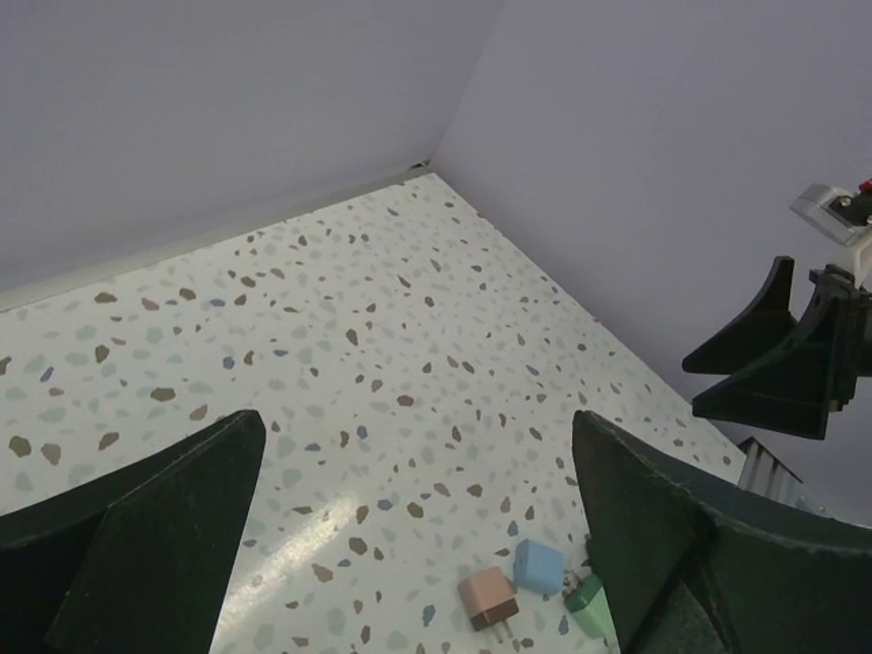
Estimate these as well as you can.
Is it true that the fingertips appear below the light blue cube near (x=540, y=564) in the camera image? No.
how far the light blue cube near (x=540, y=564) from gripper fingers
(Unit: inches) Something like 17.5 in.
